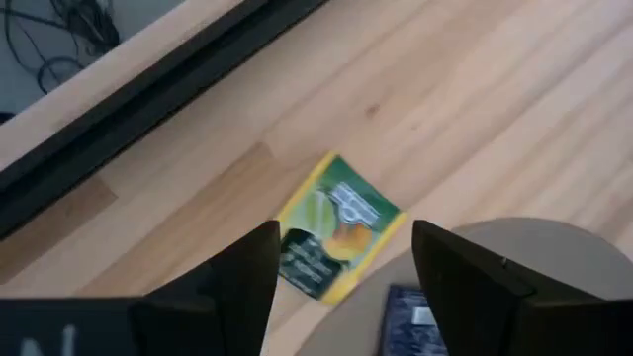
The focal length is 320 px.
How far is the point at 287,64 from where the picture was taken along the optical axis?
0.17 m

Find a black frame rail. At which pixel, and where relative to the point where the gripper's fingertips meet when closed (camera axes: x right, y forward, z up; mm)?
(148, 99), offset (-88, 35, 56)

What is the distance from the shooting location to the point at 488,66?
0.20 m

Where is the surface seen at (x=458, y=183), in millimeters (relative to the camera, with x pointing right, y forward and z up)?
(91, 207, -2)

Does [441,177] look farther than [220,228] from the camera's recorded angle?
Yes

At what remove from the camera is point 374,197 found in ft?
0.62

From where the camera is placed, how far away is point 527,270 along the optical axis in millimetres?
69

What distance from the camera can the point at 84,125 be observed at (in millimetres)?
139

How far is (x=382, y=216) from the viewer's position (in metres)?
0.19

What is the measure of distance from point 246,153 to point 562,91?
21.8cm

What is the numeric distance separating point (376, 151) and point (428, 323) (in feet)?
0.38

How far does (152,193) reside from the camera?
0.534ft

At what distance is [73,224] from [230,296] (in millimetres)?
139

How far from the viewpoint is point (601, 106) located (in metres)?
0.23

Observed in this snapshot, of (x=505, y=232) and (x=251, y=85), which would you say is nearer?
(x=251, y=85)

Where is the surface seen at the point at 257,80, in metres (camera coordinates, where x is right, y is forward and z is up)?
(-0.032, 0.169, 0.053)

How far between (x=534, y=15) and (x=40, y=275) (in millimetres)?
321

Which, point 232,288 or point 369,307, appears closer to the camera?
point 232,288
